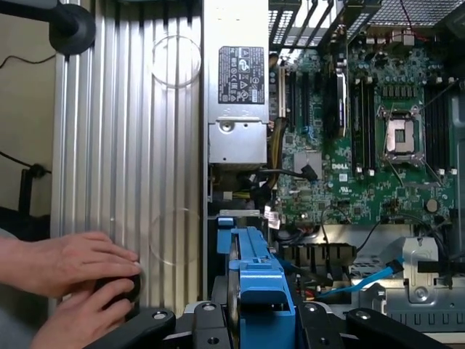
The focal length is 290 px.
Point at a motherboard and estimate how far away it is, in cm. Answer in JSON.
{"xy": [381, 163], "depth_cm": 46.4}
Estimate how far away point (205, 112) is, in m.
0.305
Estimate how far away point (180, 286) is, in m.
0.467
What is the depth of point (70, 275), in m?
0.377
